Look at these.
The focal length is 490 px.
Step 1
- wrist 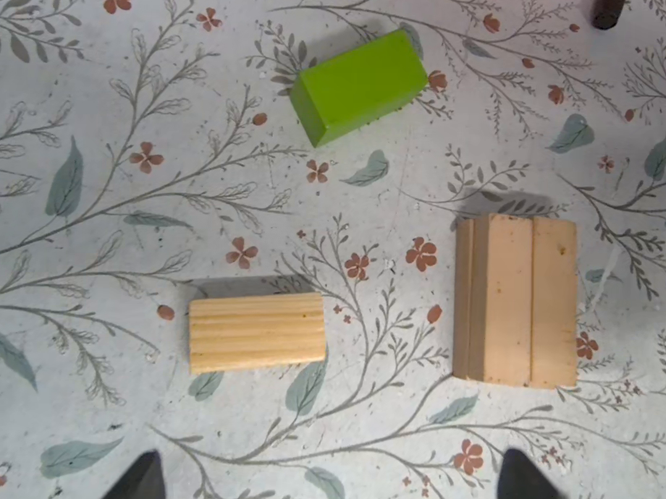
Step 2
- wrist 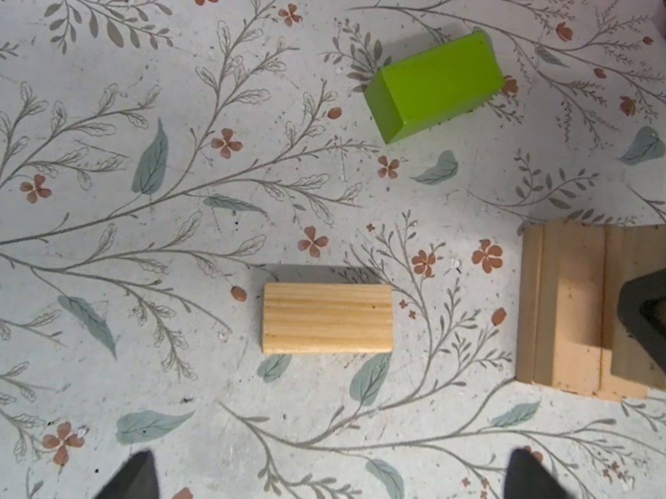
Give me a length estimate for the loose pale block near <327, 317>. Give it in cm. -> 6.0 centimetres
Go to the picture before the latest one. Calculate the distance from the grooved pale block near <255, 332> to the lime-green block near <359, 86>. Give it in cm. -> 11.7 centimetres
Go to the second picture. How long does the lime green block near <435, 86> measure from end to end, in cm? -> 6.8 centimetres
